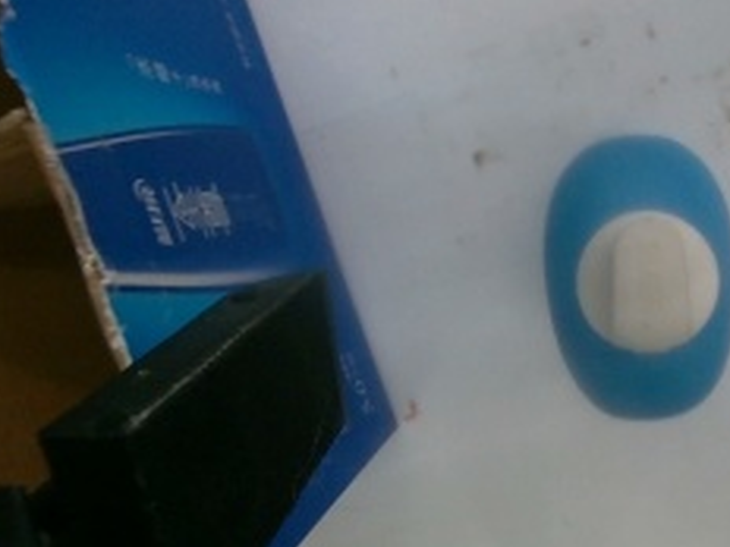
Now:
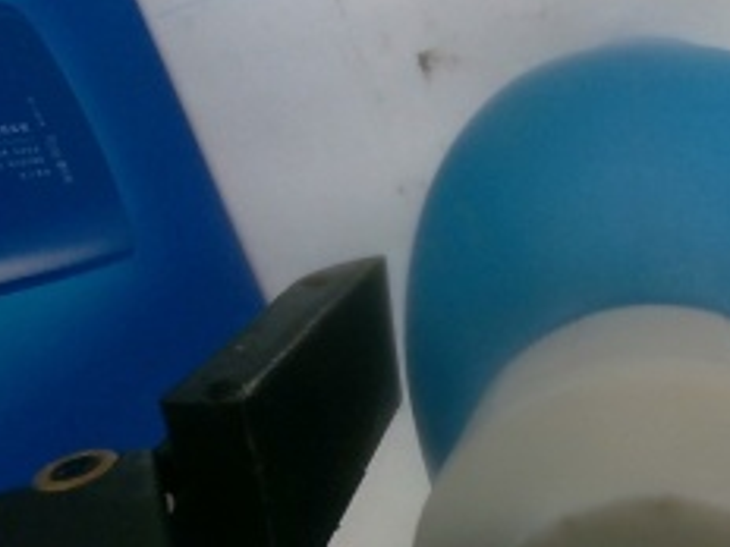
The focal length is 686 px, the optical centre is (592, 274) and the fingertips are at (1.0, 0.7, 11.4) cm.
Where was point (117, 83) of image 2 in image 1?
[286, 173]
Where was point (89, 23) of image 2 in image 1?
[272, 137]
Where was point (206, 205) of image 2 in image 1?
[327, 253]
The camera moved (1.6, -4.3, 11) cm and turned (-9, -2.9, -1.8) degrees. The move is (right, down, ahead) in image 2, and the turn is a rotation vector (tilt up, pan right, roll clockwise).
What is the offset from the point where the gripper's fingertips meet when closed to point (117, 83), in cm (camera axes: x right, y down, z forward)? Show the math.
Same point in image 1: (286, 173)
Lens distortion: small
Without the rotation = (286, 173) rotated by (9, 2.9, 1.8) degrees = (321, 53)
Parallax in x = 321 − 117 = 204 px
Pixels from centre = 321 − 592 = -271 px
Depth = (focal length × move right − pixels from centre × move ahead) ÷ parallax = (686 × 1.6 − (-271) × 11) ÷ 204 = (1097.6 − (-2981)) ÷ 204 = 4078.6 ÷ 204 = 20.0 cm
Right of the camera ≈ -14.0 cm
Down from the camera ≈ -5.6 cm
From the fingertips = (right, down, depth) − fingertips = (-14.0, -5.6, 20.0) − (1.0, 0.7, 11.4) = (-15.0, -6.3, 8.6) cm
Would the fingertips close on that exact spot? no
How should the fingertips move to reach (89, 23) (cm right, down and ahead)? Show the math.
Same point in image 1: (272, 137)
Lens distortion: small
Without the rotation = (272, 137) rotated by (9, 2.9, 1.8) degrees = (306, 15)
Parallax in x = 306 − 89 = 217 px
Pixels from centre = 306 − 592 = -286 px
Depth = (focal length × move right − pixels from centre × move ahead) ÷ parallax = (686 × 1.6 − (-286) × 11) ÷ 217 = (1097.6 − (-3146)) ÷ 217 = 4243.6 ÷ 217 = 19.6 cm
Right of the camera ≈ -14.5 cm
Down from the camera ≈ -7.3 cm
From the fingertips = (right, down, depth) − fingertips = (-14.5, -7.3, 19.6) − (1.0, 0.7, 11.4) = (-15.5, -8.0, 8.2) cm
Would the fingertips close on that exact spot? no
